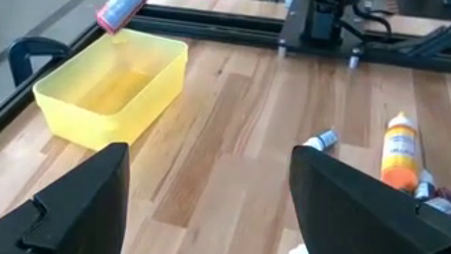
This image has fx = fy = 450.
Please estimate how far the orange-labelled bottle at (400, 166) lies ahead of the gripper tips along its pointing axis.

304 mm

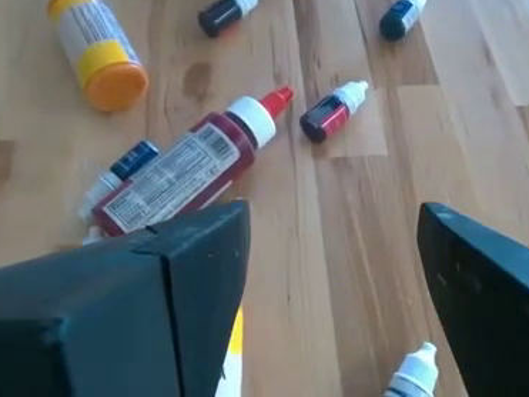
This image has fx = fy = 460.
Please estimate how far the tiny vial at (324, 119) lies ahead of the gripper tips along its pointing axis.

151 mm

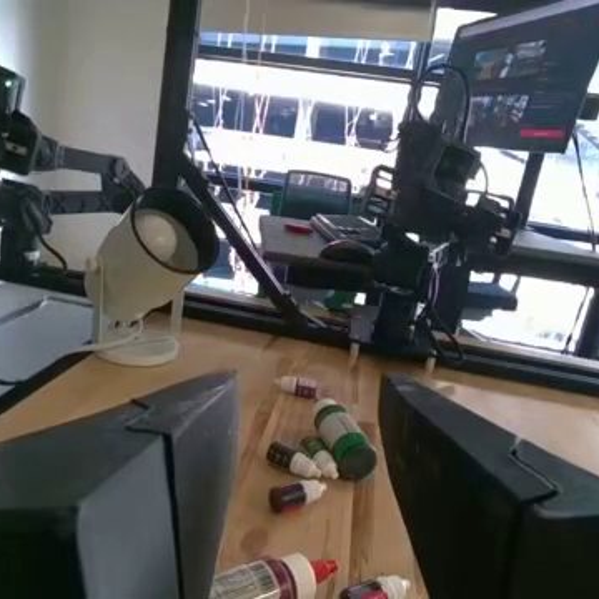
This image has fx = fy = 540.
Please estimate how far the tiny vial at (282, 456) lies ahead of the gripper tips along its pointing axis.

291 mm

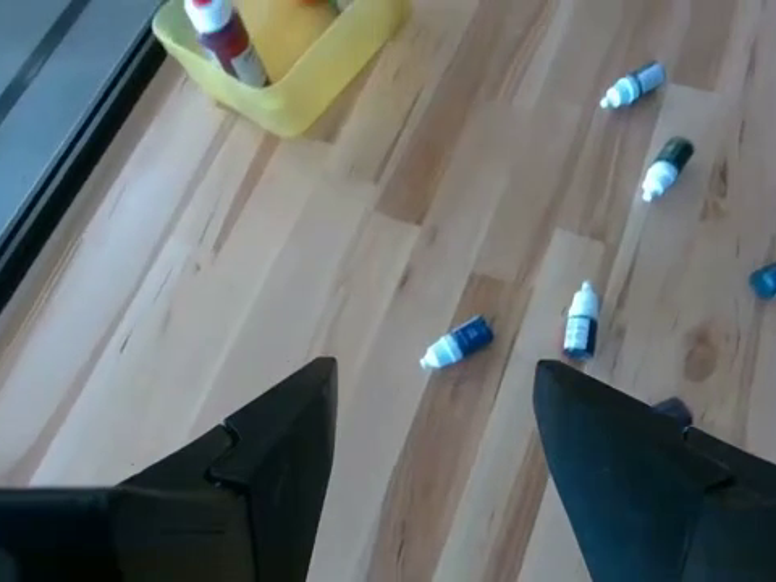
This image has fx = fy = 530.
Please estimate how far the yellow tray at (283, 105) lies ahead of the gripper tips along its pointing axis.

305 mm

